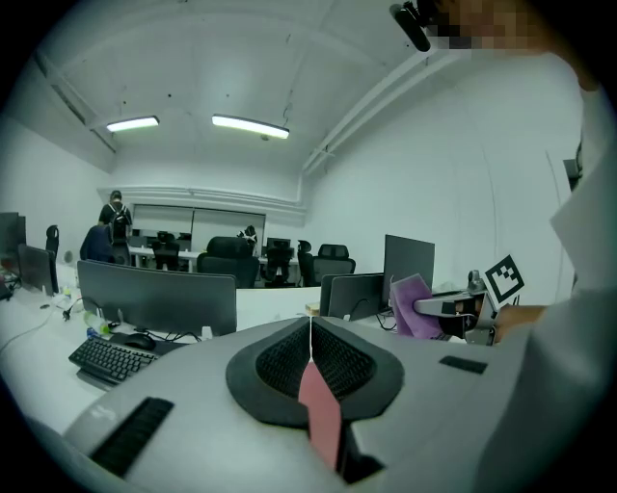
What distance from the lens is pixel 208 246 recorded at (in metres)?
1.04

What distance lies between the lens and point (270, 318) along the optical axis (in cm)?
68.8

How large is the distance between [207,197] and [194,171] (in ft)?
2.27

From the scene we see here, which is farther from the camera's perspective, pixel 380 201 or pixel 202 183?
pixel 202 183

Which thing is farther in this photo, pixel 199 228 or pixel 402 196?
pixel 199 228

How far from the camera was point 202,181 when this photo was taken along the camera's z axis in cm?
265.1

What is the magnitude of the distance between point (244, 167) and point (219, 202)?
101.0cm

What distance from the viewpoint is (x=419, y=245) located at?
2.439 ft

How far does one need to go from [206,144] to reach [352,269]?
13.060 feet

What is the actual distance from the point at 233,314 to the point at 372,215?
1.81 m

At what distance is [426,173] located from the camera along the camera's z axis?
1.08 meters

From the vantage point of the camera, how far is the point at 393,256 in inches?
24.79

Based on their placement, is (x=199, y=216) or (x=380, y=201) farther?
(x=199, y=216)

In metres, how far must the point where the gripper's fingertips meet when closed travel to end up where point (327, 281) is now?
0.57

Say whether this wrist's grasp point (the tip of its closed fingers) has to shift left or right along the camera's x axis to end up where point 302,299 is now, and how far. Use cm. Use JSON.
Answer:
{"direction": "left", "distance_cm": 6.0}

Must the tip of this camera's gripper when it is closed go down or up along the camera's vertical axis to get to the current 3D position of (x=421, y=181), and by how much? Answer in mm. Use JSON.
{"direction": "up", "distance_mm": 681}

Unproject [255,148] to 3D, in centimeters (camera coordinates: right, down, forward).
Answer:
(-126.2, -229.2, 293.4)

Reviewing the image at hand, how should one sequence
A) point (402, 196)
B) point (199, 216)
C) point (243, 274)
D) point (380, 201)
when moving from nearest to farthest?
point (243, 274) → point (402, 196) → point (380, 201) → point (199, 216)

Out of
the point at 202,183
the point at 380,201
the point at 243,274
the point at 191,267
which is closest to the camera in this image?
the point at 243,274

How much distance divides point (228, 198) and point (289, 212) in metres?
1.51

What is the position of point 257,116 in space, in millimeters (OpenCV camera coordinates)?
(-937, -2361, 2029)

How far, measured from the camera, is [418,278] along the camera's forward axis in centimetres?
23.0

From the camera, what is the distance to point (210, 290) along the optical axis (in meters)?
0.44

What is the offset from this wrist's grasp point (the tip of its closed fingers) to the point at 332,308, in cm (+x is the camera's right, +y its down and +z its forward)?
(9.5, 23.6, 52.3)

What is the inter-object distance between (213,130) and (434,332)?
3856 millimetres

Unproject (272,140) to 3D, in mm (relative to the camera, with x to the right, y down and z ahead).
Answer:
(-804, -2288, 2679)

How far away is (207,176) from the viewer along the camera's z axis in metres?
2.68
